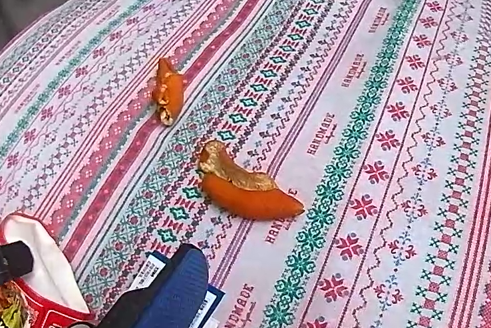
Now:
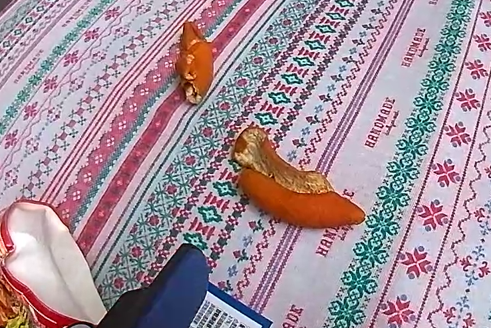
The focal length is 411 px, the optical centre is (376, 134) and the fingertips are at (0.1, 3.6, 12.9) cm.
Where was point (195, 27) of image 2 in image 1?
[169, 62]
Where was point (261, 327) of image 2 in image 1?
[215, 297]
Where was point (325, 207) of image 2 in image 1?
[272, 202]
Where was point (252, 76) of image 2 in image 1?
[216, 101]
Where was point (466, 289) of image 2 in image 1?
[394, 268]
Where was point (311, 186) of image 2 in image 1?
[260, 186]
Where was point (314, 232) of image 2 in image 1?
[263, 224]
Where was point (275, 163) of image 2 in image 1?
[232, 169]
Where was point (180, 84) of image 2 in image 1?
[157, 110]
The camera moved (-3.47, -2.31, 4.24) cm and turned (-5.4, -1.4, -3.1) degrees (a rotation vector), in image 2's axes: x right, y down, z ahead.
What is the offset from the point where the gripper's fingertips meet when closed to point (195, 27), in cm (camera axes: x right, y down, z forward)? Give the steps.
Same point in image 1: (169, 62)
Lens distortion: large, but it mostly cancels out here
Corrected for the turn = (169, 62) rotated by (5.4, 1.4, 3.1) degrees = (182, 11)
Shift in y = 11 − 27 = -16 px
Pixels from centre = 11 − 134 = -123 px
Depth = (focal length × move down − pixels from centre × move ahead) ÷ shift = (411 × (-2.31) − (-123) × 4.24) ÷ (-16) = (-949.41 − (-521.52)) ÷ (-16) = -427.89 ÷ (-16) = 26.7 cm
Right of the camera ≈ -13.0 cm
Down from the camera ≈ -7.6 cm
From the fingertips = (right, down, depth) − fingertips = (-13.0, -7.6, 26.7) − (0.1, 3.6, 12.9) = (-13.1, -11.2, 13.8) cm
If I closed now, would that point be between the fingertips? no
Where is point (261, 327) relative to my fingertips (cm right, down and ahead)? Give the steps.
Same point in image 1: (215, 297)
Lens distortion: large, but it mostly cancels out here
Corrected for the turn = (215, 297) rotated by (5.4, 1.4, 3.1) degrees = (224, 244)
Shift in y = 244 − 327 = -83 px
Pixels from centre = 244 − 134 = 110 px
Depth = (focal length × move down − pixels from centre × move ahead) ÷ shift = (411 × (-2.31) − 110 × 4.24) ÷ (-83) = (-949.41 − 466.4) ÷ (-83) = -1415.81 ÷ (-83) = 17.1 cm
Right of the camera ≈ -5.4 cm
Down from the camera ≈ 9.0 cm
From the fingertips = (right, down, depth) − fingertips = (-5.4, 9.0, 17.1) − (0.1, 3.6, 12.9) = (-5.5, 5.4, 4.2) cm
If I closed now, would that point be between the fingertips? no
